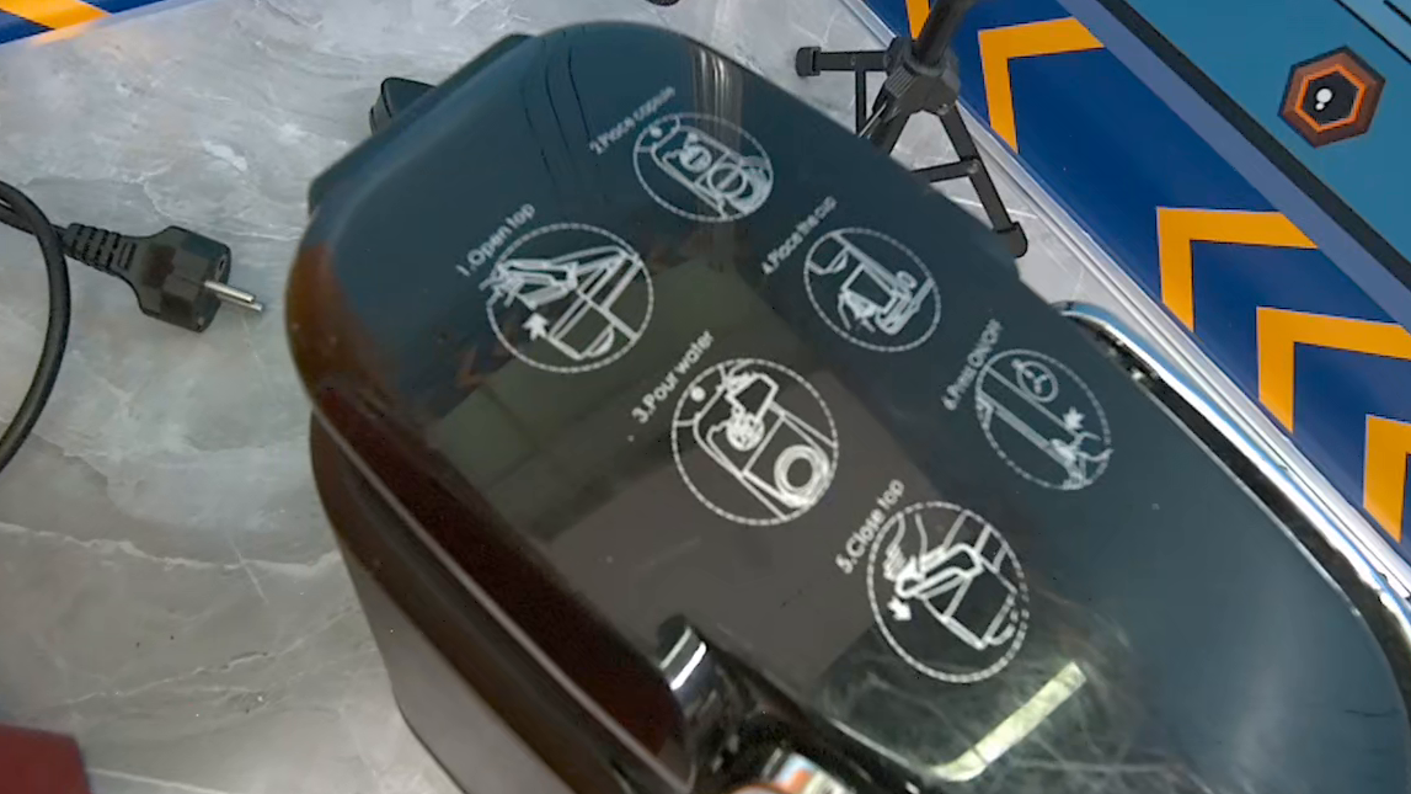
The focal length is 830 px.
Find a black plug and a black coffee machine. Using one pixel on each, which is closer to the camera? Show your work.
Black plug: at (172, 268), depth ≈ 33.3 cm
Black coffee machine: at (828, 566), depth ≈ 11.4 cm
Depths: 11.4 < 33.3
Answer: black coffee machine
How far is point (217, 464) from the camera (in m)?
0.334
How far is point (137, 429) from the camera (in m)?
0.333
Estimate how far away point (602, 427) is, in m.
0.119
